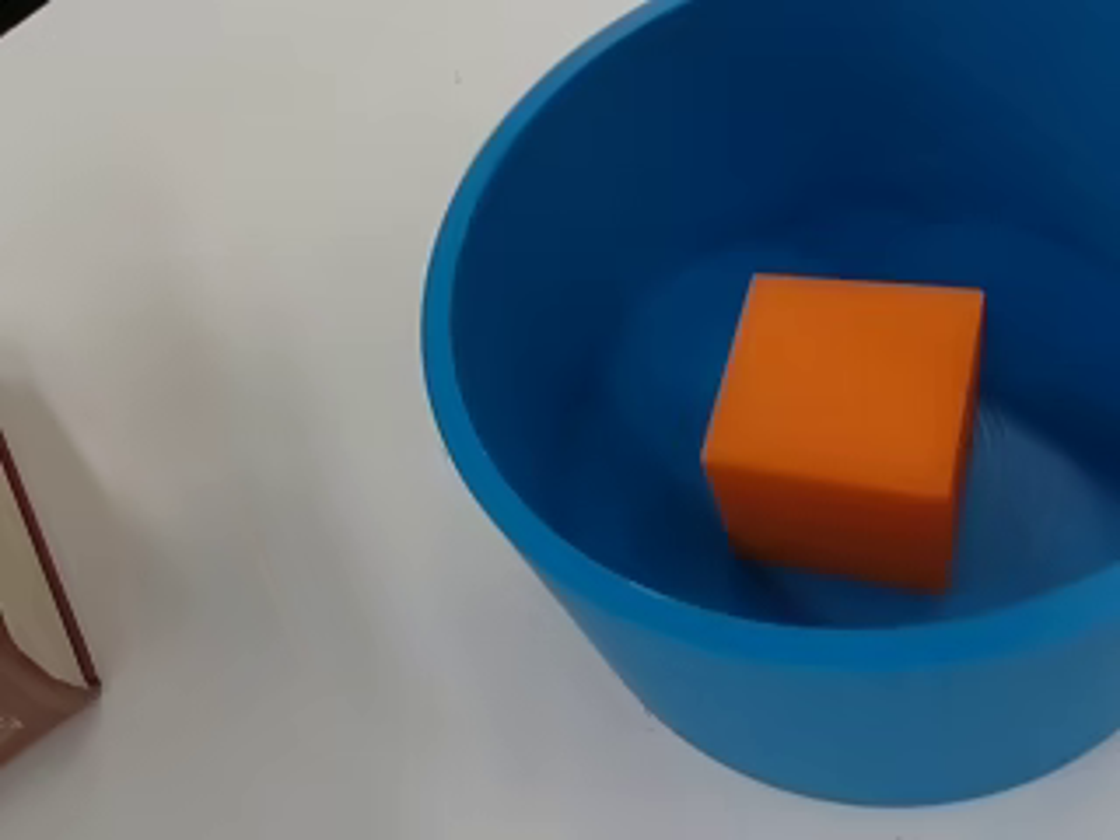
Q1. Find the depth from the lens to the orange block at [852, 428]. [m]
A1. 0.230

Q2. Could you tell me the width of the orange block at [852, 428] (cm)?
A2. 5.4

